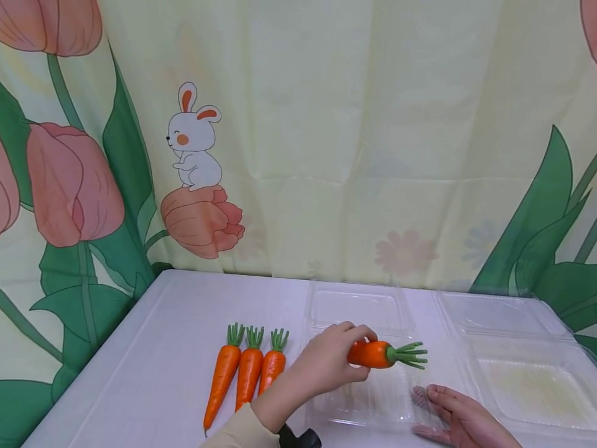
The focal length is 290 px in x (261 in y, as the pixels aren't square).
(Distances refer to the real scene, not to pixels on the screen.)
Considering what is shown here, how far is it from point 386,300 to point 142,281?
621 mm

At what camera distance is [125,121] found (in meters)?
0.63

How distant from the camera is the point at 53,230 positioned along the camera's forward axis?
539 mm

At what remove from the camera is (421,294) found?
0.72m

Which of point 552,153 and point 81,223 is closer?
point 552,153

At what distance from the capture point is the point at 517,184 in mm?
595

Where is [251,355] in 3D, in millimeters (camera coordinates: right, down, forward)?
(-92, 282, 562)

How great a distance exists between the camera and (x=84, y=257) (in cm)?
61.6

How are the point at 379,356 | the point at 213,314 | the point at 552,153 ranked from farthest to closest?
1. the point at 213,314
2. the point at 552,153
3. the point at 379,356

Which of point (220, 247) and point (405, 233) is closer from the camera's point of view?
point (405, 233)

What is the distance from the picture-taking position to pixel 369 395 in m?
0.53

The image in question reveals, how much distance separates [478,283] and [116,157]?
3.095ft

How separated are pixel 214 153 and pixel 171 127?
100mm

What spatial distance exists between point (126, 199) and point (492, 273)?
93.3 cm

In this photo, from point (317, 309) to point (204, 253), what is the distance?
1.122 feet

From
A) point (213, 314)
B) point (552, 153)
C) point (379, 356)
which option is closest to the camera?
point (379, 356)

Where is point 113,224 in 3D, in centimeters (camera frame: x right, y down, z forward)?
(-42.3, 0.1, 66.0)

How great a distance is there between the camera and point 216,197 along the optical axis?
712mm

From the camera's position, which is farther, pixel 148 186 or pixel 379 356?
pixel 148 186

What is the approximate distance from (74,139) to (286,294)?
578mm

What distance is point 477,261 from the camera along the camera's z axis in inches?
27.79

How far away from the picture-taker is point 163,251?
0.83 m

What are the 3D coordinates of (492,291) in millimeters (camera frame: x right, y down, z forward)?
(487, 187, 729)
